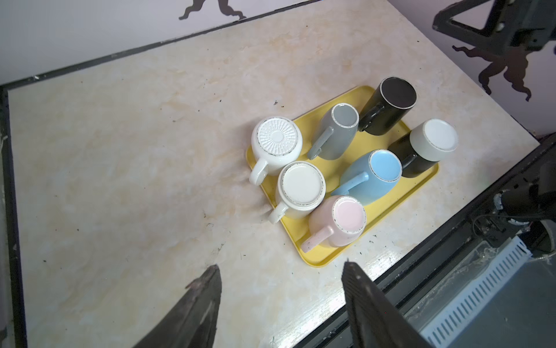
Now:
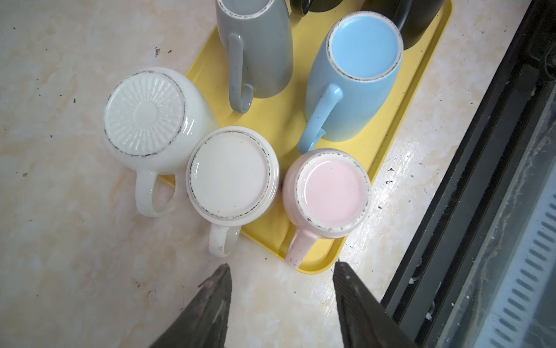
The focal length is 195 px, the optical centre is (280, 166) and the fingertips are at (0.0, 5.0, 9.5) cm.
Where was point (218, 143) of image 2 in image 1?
[303, 167]
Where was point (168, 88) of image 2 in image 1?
[292, 132]
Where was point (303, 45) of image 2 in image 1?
[354, 144]
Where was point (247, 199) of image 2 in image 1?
[305, 199]
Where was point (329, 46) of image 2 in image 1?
[370, 156]
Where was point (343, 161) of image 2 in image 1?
[358, 205]
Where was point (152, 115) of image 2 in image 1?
[280, 138]
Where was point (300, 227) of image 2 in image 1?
[325, 224]
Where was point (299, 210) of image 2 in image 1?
[332, 214]
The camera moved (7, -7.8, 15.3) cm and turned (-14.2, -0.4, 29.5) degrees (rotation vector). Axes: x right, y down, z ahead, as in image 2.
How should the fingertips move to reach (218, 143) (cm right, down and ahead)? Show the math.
Same point in image 1: (303, 167)
Lens distortion: small
Without the rotation = (303, 167) rotated by (14.2, 0.4, -29.5) degrees = (290, 107)
Disparity in x = 290 - 218 = 72 px
Pixels from centre = 290 - 280 = 10 px
Depth = (focal length · move right - pixels from centre · move ahead) / disparity = (195 · 7 - 10 · 15.3) / 72 = (1365 - 153) / 72 = 1212 / 72 = 16.8 cm
Right of the camera ≈ -5.3 cm
Down from the camera ≈ -1.8 cm
From the fingertips = (right, down, depth) - fingertips = (-5.3, -1.8, 16.8) - (0.0, 5.0, 9.5) = (-5.3, -6.8, 7.3) cm
Would closing now pinch that exact spot? no
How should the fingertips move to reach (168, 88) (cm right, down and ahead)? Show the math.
Same point in image 1: (292, 132)
Lens distortion: small
Without the rotation = (292, 132) rotated by (14.2, 0.4, -29.5) degrees = (262, 79)
Disparity in x = 262 - 168 = 94 px
Pixels from centre = 262 - 280 = -18 px
Depth = (focal length · move right - pixels from centre · move ahead) / disparity = (195 · 7 - (-18) · 15.3) / 94 = (1365 - (-275.4)) / 94 = 1640.4 / 94 = 17.5 cm
Right of the camera ≈ -10.1 cm
Down from the camera ≈ -6.5 cm
From the fingertips = (right, down, depth) - fingertips = (-10.1, -6.5, 17.5) - (0.0, 5.0, 9.5) = (-10.1, -11.5, 8.0) cm
Would closing now pinch that exact spot? no
